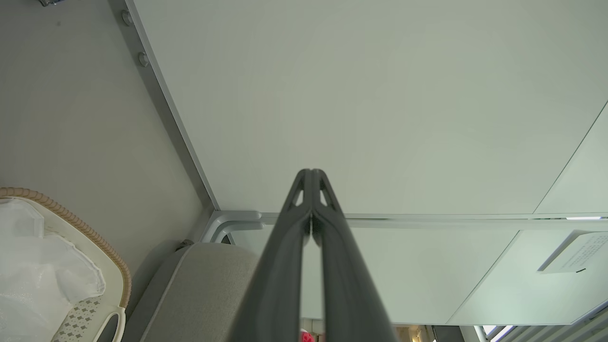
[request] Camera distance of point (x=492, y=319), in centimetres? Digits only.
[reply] 114.6
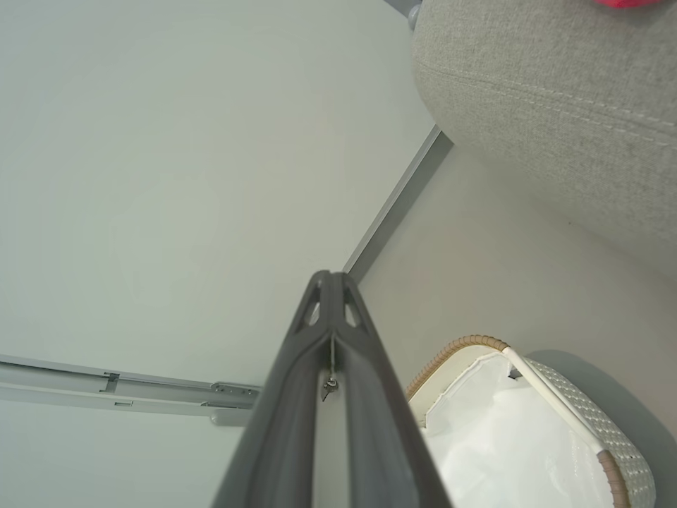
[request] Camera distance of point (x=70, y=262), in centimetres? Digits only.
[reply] 66.7
